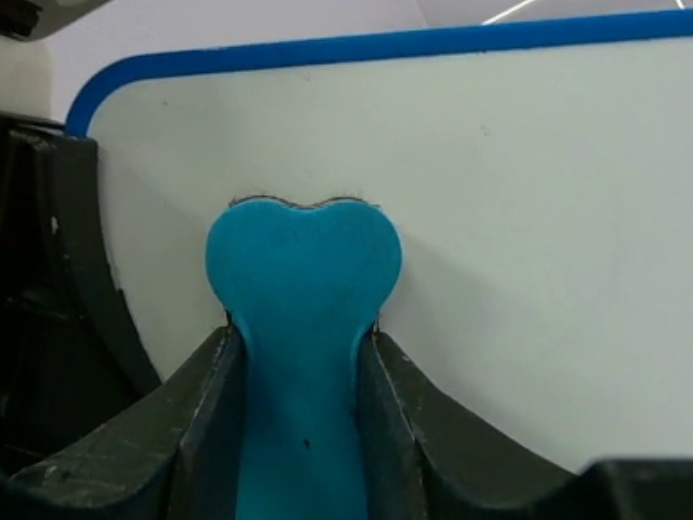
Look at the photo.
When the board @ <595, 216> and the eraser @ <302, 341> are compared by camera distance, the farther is the board.
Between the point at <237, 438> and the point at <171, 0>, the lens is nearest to the point at <237, 438>.
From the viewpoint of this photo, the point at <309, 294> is 13.6 cm away.
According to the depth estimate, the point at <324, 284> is 13.6 cm from the camera.
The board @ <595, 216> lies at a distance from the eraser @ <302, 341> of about 7.3 cm.
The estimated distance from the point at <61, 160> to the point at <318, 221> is 5.7 cm.
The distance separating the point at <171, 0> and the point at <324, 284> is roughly 58.8 cm.
